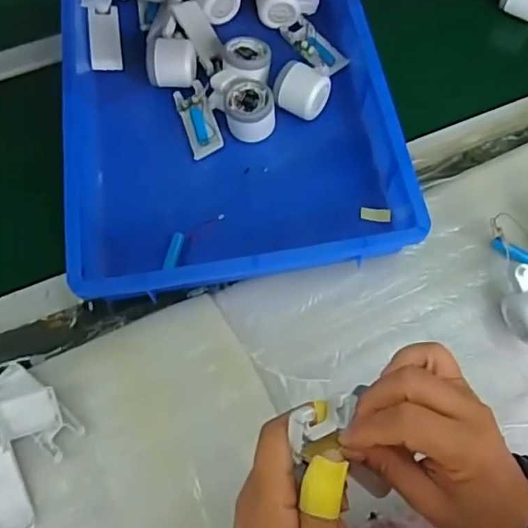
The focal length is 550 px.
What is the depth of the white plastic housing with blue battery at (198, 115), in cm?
68.7
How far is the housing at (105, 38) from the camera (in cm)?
73.3
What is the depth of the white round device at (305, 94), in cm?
68.3
